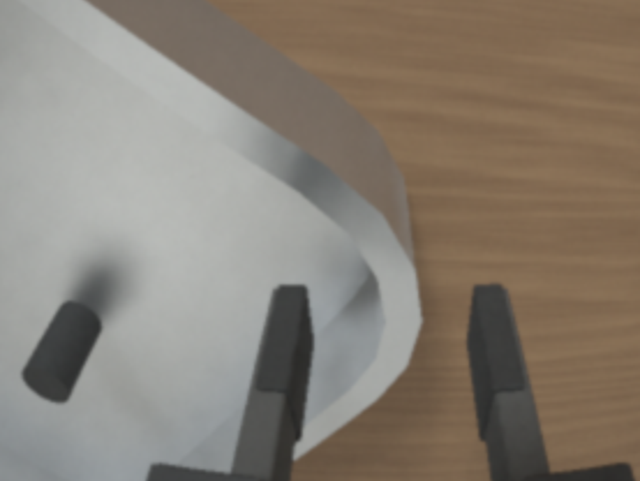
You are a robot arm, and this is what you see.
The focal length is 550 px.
**What distance is there between the tray @ [33, 176] and the cap @ [63, 352]? Give it in m. Leave out the unit.**
0.054

**Next: the spot at [65, 239] or the spot at [42, 435], which is closer to the camera?**
spot at [65, 239]

**please estimate depth for the cap @ [63, 352]
Give it in m. Leave out the unit.**
0.159

**Using depth, how far is the spot at [65, 239] from the spot at [42, 435]? Give it in m. Leave out the unit.**
0.139

**Find out if the tray @ [33, 176] is farther than 0.095 m from the camera
(Y/N)**
Y

**Could you figure out which of the spot at [72, 197] and the spot at [546, 126] is farther away?**
spot at [72, 197]

**How far off is the spot at [430, 100] from whoever took this picture? Give it in m. Leave out the unit.**
0.127

